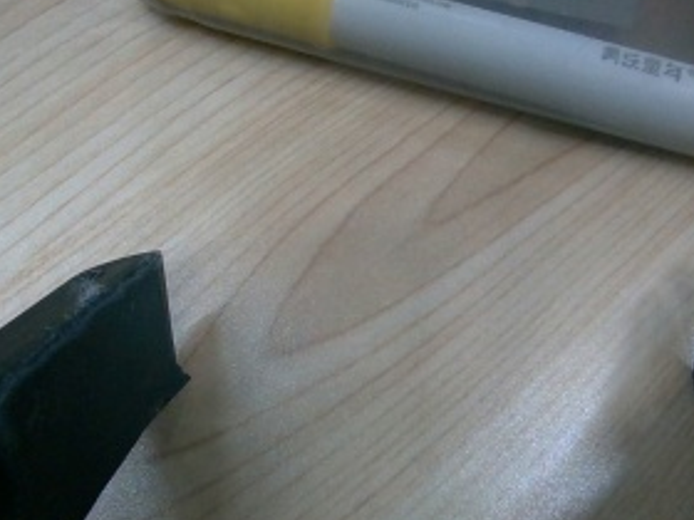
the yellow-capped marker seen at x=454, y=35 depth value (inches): 4.2
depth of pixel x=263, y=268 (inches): 4.3
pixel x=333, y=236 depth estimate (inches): 4.4
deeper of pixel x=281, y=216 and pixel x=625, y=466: pixel x=281, y=216
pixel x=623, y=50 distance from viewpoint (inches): 4.0
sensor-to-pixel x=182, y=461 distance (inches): 3.7
